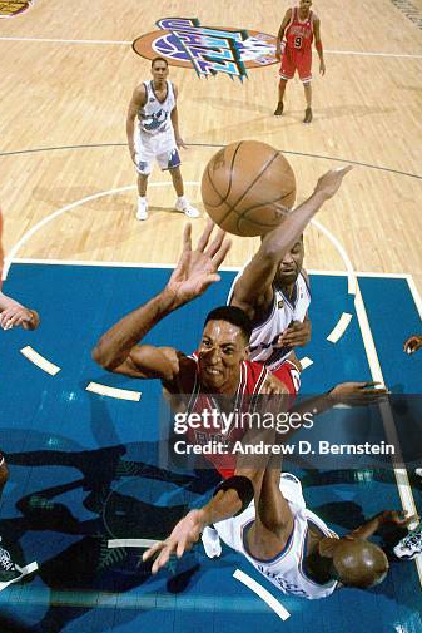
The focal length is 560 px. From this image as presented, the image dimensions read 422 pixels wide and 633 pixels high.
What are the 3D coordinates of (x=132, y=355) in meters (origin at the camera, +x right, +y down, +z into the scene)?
(-0.38, 0.19, 2.71)

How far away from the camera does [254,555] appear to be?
3283mm

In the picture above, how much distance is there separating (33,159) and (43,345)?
404 centimetres

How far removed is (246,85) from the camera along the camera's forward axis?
35.3 ft

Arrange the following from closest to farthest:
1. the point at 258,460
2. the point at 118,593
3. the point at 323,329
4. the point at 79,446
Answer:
the point at 258,460 < the point at 118,593 < the point at 79,446 < the point at 323,329

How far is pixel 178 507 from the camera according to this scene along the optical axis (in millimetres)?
3863

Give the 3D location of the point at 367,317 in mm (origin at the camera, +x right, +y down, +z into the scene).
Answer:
(1547, 12, 5499)

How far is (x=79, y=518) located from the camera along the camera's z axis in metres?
3.80

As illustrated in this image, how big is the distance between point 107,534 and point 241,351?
1718 mm

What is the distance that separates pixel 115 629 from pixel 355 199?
5932mm

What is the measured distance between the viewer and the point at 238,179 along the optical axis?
317 cm

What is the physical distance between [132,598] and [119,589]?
0.10 m

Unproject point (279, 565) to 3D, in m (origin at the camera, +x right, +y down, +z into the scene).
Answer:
(0.39, 1.42, 3.21)

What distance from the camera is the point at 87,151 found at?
8.31m

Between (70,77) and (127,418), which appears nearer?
(127,418)

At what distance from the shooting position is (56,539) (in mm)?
3697

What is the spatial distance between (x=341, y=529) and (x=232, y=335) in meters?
1.82

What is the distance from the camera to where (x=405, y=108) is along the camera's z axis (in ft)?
33.0

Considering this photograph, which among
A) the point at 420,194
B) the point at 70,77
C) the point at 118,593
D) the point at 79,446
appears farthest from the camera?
the point at 70,77

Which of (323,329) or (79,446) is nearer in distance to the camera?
(79,446)

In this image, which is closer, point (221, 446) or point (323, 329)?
point (221, 446)

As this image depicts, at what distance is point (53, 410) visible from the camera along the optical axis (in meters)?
4.50

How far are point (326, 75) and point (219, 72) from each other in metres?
2.19
